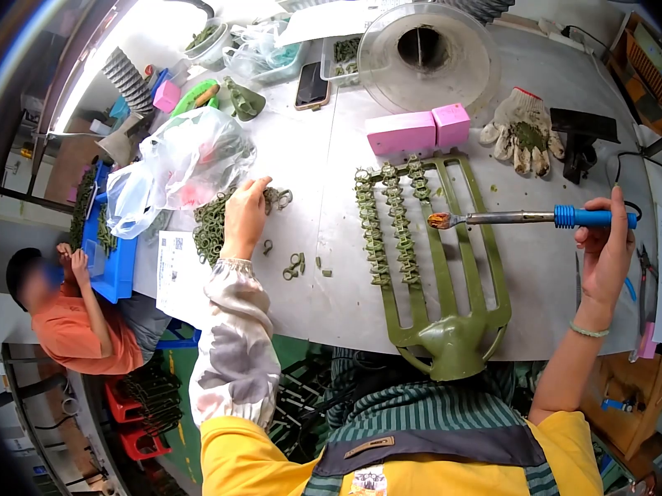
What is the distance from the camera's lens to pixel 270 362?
342mm

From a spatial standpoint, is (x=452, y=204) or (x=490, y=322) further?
(x=452, y=204)

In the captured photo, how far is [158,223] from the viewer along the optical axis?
0.58 m

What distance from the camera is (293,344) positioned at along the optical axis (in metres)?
1.26

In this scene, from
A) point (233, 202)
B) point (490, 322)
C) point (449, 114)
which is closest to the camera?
point (490, 322)

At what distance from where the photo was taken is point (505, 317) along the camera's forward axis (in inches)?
11.05

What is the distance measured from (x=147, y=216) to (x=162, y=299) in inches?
8.68

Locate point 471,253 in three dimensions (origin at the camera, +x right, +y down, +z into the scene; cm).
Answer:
(19.8, 0.6, 32.0)

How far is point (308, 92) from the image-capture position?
0.62 meters

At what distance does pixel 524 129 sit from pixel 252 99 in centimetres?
56.9

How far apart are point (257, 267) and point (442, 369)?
36.3 centimetres

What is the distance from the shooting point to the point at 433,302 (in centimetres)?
35.4

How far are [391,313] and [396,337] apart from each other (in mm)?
36

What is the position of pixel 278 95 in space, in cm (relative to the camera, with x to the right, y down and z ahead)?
(-13.1, -36.7, 52.7)

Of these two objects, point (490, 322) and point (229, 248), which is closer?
point (490, 322)

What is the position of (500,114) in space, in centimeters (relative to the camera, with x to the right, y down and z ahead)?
(30.1, -24.9, 34.1)

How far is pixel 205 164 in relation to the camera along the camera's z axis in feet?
1.59

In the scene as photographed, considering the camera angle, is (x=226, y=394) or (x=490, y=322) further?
(x=490, y=322)

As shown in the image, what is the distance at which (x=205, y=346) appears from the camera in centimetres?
30.8

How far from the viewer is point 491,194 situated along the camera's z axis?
0.34m

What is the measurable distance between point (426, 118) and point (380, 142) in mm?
86

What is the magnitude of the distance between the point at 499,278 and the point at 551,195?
0.647 feet

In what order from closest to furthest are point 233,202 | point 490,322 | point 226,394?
point 226,394 → point 490,322 → point 233,202
